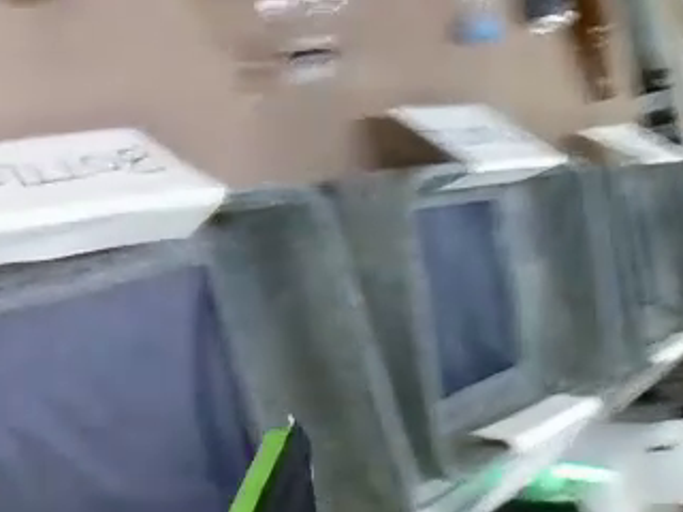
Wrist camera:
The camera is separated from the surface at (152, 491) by 17.2 inches.
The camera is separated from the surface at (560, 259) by 28.4 inches.
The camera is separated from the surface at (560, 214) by 28.0 inches.
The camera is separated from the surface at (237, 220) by 18.9 inches.
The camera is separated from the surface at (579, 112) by 36.6 inches.
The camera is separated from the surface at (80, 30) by 17.7 inches.
